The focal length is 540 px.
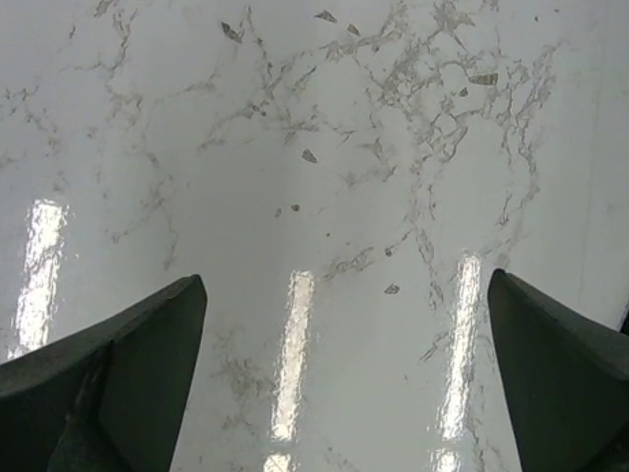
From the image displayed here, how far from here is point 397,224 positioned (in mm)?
359

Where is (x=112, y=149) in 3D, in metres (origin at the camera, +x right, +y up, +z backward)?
(-0.112, 0.048, -0.302)

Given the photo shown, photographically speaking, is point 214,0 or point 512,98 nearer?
point 214,0

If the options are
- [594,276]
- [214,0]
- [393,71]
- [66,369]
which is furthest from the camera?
[594,276]

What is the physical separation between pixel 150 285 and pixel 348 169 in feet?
0.460

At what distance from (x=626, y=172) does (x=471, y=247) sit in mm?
168

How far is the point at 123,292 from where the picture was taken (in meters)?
0.306

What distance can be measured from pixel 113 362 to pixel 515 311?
0.087 meters

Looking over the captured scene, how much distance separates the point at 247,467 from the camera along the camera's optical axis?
0.331 metres

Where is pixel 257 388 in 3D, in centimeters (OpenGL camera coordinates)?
(-3.5, -9.3, -33.1)

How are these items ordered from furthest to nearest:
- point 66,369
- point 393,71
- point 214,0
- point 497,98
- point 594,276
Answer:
point 594,276
point 497,98
point 393,71
point 214,0
point 66,369

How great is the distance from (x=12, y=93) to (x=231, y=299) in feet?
0.528

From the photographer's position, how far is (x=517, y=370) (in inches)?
4.81

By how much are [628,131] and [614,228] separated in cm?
8.3

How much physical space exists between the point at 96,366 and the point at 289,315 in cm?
24.9

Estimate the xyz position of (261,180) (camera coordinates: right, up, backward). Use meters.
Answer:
(-0.032, 0.034, -0.329)

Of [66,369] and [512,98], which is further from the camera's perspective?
[512,98]

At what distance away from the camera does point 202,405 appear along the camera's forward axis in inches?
12.64

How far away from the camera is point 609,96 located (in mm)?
420

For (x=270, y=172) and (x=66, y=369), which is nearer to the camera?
(x=66, y=369)

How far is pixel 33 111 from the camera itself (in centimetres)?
28.9

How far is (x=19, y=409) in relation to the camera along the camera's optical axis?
70 millimetres

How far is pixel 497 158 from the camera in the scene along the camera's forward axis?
1.262 feet
